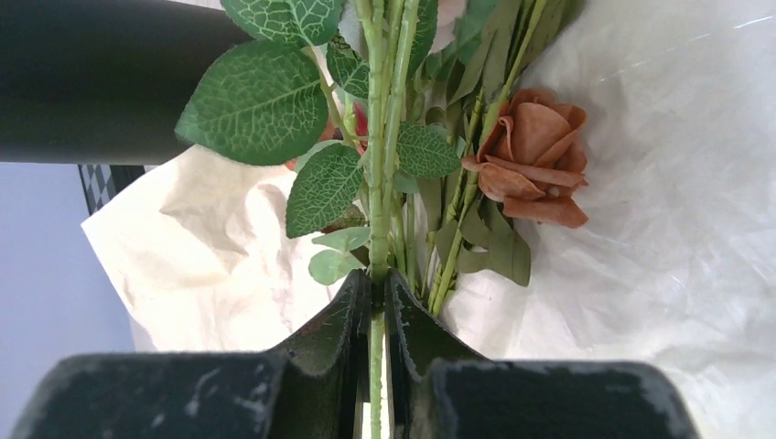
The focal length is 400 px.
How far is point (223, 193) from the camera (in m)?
0.261
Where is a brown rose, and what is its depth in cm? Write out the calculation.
Pixel: (529, 162)
Edges: (524, 90), (524, 219)
Size in the image = 219 - 90 = 129 px
Real size ≈ 4.7 cm
Depth = focal length × real size / size in the image = 400 × 4.7 / 129 = 14.6 cm
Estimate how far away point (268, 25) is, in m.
0.106
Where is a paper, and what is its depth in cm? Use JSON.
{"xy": [651, 292], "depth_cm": 14.0}
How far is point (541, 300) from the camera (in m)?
0.167
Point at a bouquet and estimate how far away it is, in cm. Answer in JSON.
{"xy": [480, 180], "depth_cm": 15.3}
